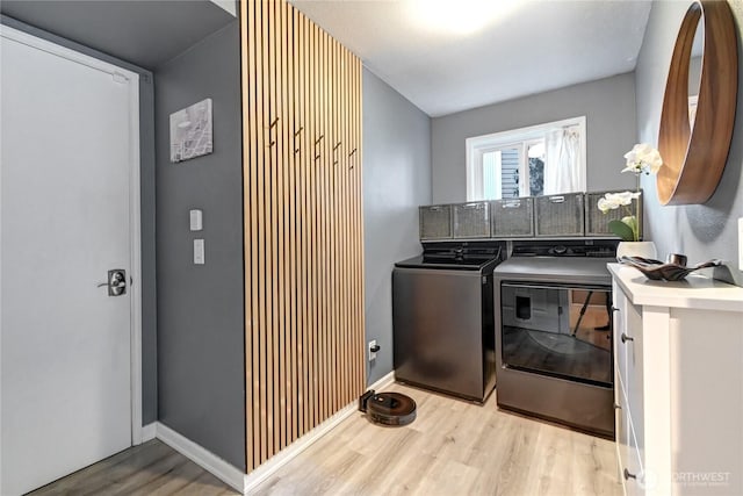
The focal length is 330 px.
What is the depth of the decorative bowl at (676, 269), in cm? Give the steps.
Opposite edges: (619, 262), (720, 266)
Actual span: about 29.6 cm
Span in the image = sqrt((720 - 619)^2 + (266 - 262)^2) = 101 px
Depth = focal length * actual span / span in the image = 330 * 29.6 / 101 = 96.7 cm
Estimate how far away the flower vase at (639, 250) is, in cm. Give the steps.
Opposite edges: (616, 250), (657, 250)
Actual span: about 21.6 cm
Span in the image = 657 - 616 = 41 px
Depth = focal length * actual span / span in the image = 330 * 21.6 / 41 = 173.9 cm
